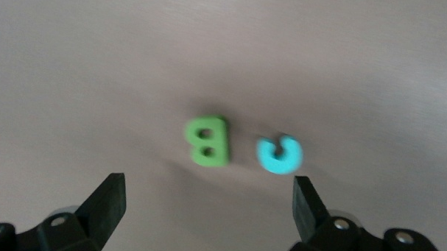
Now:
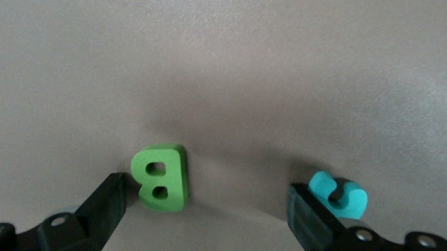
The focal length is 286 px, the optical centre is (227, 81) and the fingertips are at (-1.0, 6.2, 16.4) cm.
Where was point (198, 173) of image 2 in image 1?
[238, 138]
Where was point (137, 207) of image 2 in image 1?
[189, 163]
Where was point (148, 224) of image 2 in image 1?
[197, 178]
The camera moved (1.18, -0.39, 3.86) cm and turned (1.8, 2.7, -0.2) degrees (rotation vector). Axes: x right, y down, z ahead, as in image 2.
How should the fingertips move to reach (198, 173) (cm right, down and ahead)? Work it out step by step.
Match in image 1: (238, 138)
Lens distortion: small
With the camera's turn undone = (238, 138) rotated by (-1.8, -2.7, 0.2) degrees = (224, 147)
Disparity in x = 224 - 198 = 26 px
Pixels from centre = 224 - 227 = -3 px
Depth = (focal length * move right - pixels from centre * move ahead) / disparity = (286 * 1.18 - (-3) * 3.86) / 26 = (337.48 - (-11.58)) / 26 = 349.06 / 26 = 13.4 cm
Right of the camera = (x - centre x) * depth / focal length = (198 - 227) * 13.4 / 286 = -1.4 cm
Down from the camera = (y - centre y) * depth / focal length = (173 - 81) * 13.4 / 286 = 4.3 cm
Offset = (right, down, depth) - fingertips = (-1.4, 4.3, 13.4) - (-1.0, 6.2, 16.4) = (-0.4, -1.9, -3.0) cm
Between the fingers? no
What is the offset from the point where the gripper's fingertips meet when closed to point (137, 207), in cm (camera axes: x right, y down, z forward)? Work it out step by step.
Match in image 1: (189, 163)
Lens distortion: small
With the camera's turn undone = (189, 163) rotated by (-1.8, -2.7, 0.2) degrees = (174, 173)
Disparity in x = 174 - 137 = 37 px
Pixels from centre = 174 - 227 = -53 px
Depth = (focal length * move right - pixels from centre * move ahead) / disparity = (286 * 1.18 - (-53) * 3.86) / 37 = (337.48 - (-204.58)) / 37 = 542.06 / 37 = 14.7 cm
Right of the camera = (x - centre x) * depth / focal length = (137 - 227) * 14.7 / 286 = -4.6 cm
Down from the camera = (y - centre y) * depth / focal length = (207 - 81) * 14.7 / 286 = 6.5 cm
Offset = (right, down, depth) - fingertips = (-4.6, 6.5, 14.7) - (-1.0, 6.2, 16.4) = (-3.6, 0.3, -1.7) cm
Between the fingers? maybe
